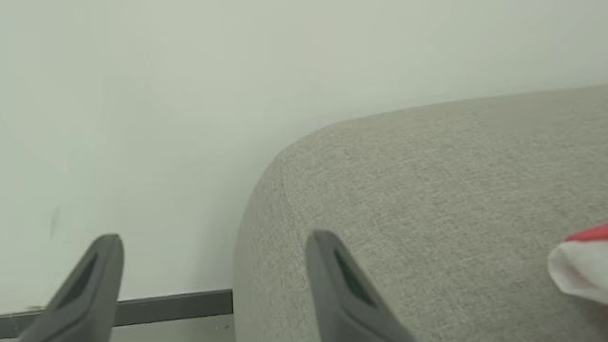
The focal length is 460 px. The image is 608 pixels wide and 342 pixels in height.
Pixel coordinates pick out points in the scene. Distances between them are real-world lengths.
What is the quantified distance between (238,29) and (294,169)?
154mm

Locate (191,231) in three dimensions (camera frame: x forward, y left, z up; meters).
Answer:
(0.507, 0.123, -0.067)

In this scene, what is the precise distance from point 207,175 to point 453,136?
24.9cm

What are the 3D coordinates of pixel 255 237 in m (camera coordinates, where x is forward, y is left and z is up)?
(0.314, 0.031, -0.045)

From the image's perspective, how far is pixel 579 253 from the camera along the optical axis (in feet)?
0.53

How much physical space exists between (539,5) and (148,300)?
49.1 centimetres

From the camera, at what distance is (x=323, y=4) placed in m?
0.41

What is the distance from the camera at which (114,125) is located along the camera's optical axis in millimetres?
420

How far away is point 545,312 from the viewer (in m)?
0.19

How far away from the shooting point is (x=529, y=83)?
1.626 ft

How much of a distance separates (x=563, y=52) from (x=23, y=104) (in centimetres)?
48.6

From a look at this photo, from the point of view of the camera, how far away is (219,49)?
1.339 ft

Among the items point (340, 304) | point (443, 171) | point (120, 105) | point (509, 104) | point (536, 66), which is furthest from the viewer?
point (536, 66)

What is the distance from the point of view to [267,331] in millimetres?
254

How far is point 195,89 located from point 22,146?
17.7 cm

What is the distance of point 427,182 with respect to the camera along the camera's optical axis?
0.866ft

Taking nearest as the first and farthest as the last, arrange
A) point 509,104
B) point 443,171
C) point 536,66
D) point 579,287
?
point 579,287, point 443,171, point 509,104, point 536,66

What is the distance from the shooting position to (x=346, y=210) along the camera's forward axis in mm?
259

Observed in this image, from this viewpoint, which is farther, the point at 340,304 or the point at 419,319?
the point at 419,319

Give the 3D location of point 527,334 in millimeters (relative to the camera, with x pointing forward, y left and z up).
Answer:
(179, -78, -58)

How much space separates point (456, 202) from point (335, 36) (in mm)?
227

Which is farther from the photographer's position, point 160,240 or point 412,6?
point 160,240

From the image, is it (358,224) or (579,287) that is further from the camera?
(358,224)
